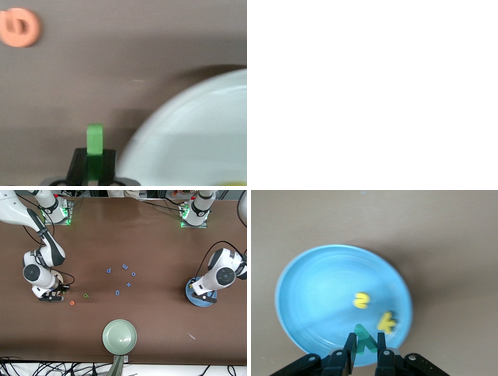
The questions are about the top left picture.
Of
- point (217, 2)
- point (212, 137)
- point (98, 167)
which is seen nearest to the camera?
point (98, 167)

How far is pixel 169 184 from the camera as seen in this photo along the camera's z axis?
216 mm

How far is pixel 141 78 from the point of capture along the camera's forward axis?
19.7 centimetres

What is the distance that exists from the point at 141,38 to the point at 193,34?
0.115ft

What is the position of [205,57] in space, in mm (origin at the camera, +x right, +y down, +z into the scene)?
(55, -24, 193)

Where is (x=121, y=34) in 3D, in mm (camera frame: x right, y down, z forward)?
(-2, -39, 188)

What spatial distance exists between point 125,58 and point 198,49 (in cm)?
4.9

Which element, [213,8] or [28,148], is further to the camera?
[28,148]

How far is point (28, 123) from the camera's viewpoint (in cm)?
20.5

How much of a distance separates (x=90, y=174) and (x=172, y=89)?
8.2cm

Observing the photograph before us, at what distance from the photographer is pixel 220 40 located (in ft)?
0.62

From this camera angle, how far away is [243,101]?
0.643ft

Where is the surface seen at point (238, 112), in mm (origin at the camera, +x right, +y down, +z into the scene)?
(79, 13, 200)

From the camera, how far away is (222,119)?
20.1 cm

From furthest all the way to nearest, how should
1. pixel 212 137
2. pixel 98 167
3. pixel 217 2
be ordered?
pixel 212 137
pixel 217 2
pixel 98 167

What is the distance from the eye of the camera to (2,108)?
0.20m

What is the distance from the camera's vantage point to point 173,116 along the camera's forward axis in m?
0.19

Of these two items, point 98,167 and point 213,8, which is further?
point 213,8

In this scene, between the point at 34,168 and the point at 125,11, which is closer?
the point at 125,11

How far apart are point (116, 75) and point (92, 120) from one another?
3.7 cm

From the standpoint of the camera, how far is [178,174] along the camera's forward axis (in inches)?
8.42

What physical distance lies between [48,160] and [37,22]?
0.10 meters

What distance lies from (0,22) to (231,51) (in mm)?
153
